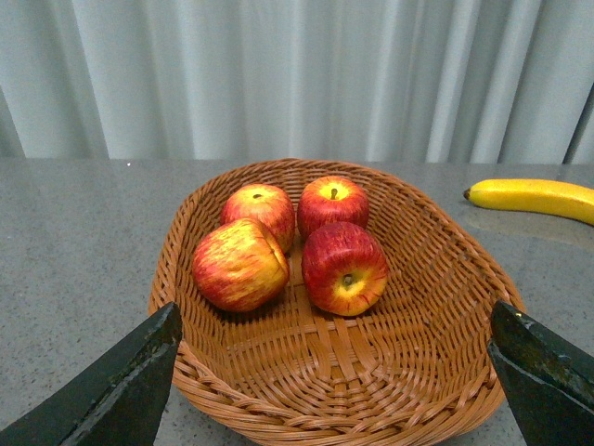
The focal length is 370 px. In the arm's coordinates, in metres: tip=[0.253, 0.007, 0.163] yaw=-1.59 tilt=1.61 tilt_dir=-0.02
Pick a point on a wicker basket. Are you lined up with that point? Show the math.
Wicker basket: pixel (291, 373)
Going straight down, the gripper lands: below the picture
Error right in the picture: about -0.009 m
Error up in the picture: about 0.092 m
Picture right, in the arm's axes = (cos(yaw), sin(yaw)) = (cos(-1.59), sin(-1.59)) = (-0.019, -1.000)
Picture up, in the arm's axes = (-sin(yaw), cos(yaw)) = (1.000, -0.019)
Move = error right * picture right + error up * picture up = -0.009 * (-0.019, -1.000) + 0.092 * (1.000, -0.019) = (0.092, 0.007) m
Goal = tip + move = (0.253, 0.007) + (0.092, 0.007) = (0.345, 0.014) m
Length of the move = sqrt(0.092^2 + 0.007^2) = 0.092 m
Lined up (within 0.02 m)? 0.092 >= 0.02, so no
